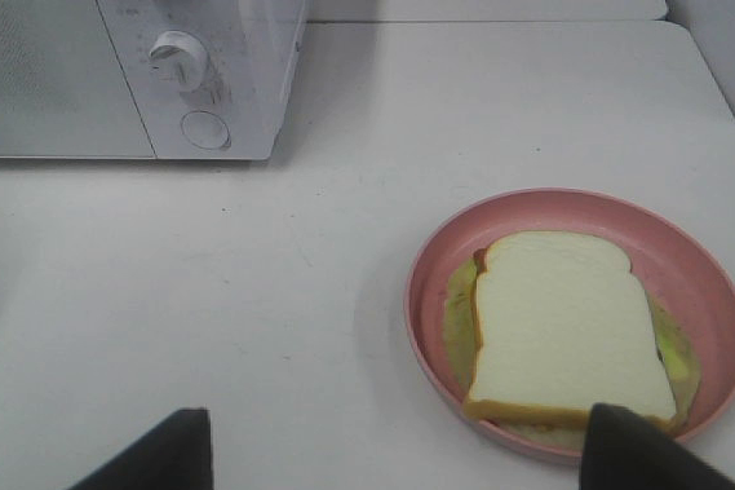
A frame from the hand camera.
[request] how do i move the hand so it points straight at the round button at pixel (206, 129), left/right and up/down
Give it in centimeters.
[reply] Go 13.8 cm left and 0.6 cm up.
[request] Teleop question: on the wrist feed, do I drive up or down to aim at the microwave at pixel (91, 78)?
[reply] Should be up.
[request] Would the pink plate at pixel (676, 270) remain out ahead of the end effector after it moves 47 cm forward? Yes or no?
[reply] No.
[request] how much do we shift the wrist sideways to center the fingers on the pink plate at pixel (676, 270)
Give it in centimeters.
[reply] I'd say 19.4 cm right.
